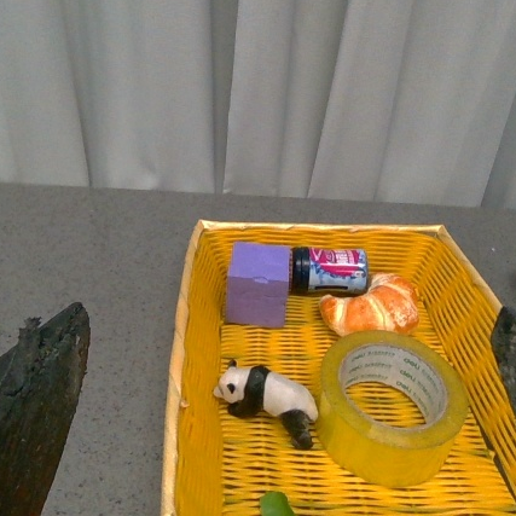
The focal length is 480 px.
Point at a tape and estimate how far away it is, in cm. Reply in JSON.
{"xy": [392, 456], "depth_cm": 32.9}
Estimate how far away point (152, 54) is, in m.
0.599
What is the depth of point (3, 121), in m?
0.649
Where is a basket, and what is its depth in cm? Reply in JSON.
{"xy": [222, 461], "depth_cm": 35.6}
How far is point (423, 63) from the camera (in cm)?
61.2
